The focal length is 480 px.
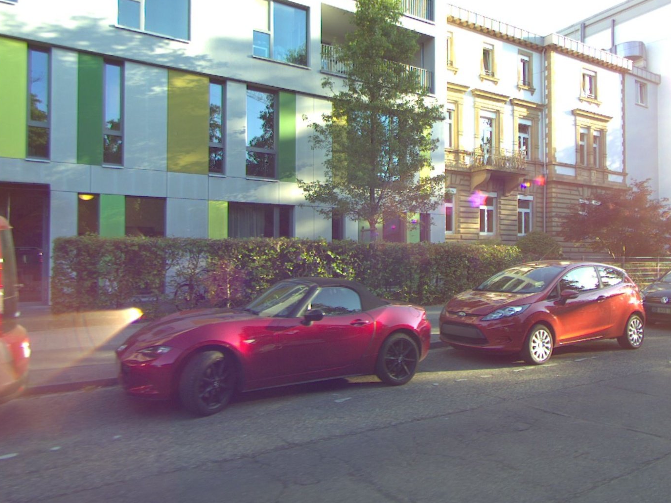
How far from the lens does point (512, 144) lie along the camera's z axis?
75.5ft

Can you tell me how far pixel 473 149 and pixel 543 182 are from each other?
5.27 meters

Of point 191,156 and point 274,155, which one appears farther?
point 274,155

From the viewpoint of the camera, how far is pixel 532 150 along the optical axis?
25188mm

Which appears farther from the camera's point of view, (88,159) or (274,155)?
(274,155)

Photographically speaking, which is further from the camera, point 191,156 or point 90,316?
point 191,156

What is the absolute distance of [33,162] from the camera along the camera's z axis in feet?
41.3

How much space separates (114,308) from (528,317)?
8169 mm

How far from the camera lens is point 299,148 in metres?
16.5

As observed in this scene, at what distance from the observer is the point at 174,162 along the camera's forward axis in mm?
14440

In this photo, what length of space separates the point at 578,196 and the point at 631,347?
1733cm

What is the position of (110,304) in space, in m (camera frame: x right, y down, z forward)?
(-4.52, 1.01, 9.69)

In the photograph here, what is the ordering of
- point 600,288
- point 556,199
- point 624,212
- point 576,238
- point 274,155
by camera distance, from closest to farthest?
point 600,288 < point 274,155 < point 624,212 < point 576,238 < point 556,199

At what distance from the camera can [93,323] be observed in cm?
864

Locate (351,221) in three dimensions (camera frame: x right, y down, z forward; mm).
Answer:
(592, -1049, 17563)

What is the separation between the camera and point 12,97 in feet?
40.5

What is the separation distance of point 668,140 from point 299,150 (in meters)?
26.0

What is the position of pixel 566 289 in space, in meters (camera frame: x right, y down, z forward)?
(3.56, 0.56, 7.45)

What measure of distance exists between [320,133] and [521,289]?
9.46 metres

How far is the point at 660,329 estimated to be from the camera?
937cm

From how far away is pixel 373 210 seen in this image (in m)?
15.3

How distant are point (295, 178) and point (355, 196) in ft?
8.97

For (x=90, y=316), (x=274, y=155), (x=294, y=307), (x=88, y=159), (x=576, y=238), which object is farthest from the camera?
(x=576, y=238)
